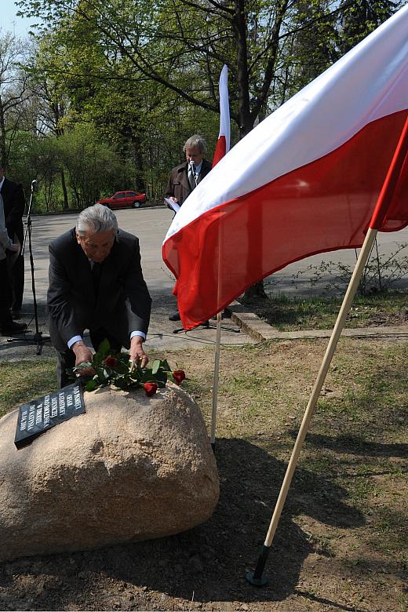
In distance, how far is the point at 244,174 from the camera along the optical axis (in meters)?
3.22

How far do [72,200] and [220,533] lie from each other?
134 ft

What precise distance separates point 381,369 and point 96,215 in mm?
3440

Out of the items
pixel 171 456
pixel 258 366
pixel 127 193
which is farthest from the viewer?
pixel 127 193

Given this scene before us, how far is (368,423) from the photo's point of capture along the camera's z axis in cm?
509

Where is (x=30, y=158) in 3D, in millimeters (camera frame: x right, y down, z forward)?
(-10641, -9097, 39688)

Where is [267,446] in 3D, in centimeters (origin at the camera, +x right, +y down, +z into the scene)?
(46, 103, 473)

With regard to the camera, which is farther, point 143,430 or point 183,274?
point 183,274

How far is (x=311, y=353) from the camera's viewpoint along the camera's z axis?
6.63 metres

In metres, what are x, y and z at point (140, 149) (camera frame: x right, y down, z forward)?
(-4.10, -10.04, 41.41)

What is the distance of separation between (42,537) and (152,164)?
41250 mm

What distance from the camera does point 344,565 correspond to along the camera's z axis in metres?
3.34

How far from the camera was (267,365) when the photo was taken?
6.39m

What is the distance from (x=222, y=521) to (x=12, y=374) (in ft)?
11.0

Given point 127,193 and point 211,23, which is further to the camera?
point 127,193

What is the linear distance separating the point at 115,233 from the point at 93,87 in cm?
684

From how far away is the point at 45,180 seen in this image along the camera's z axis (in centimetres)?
4062

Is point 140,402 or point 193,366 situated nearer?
point 140,402

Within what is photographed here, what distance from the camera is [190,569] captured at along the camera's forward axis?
324 centimetres

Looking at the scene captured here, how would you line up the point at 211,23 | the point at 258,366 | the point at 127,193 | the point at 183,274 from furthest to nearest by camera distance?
the point at 127,193 → the point at 211,23 → the point at 258,366 → the point at 183,274

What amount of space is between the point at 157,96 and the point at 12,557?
852cm

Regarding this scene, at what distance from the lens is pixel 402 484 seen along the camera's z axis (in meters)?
4.17

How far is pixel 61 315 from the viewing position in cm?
423
